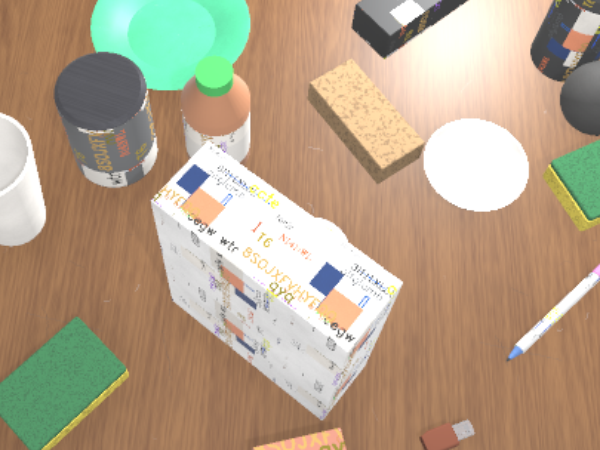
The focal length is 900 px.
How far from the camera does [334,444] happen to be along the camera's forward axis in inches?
26.96

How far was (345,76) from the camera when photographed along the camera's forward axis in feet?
2.672

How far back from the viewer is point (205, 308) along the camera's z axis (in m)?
0.693

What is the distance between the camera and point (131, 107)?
69.7 centimetres

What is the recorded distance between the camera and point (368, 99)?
0.805 meters

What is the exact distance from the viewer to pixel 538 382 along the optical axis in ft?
2.429

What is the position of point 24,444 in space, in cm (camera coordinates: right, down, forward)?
(-21.5, 17.2, 69.5)

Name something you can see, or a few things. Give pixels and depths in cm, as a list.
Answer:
- bowl (476,165): 81.4 cm
- bottle (217,110): 70.9 cm

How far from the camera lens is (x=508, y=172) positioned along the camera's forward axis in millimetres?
809

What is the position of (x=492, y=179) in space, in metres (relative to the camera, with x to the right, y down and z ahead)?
(0.171, -0.040, 0.809)

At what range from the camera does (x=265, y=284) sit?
551mm

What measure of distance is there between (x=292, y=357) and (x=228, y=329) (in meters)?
0.081
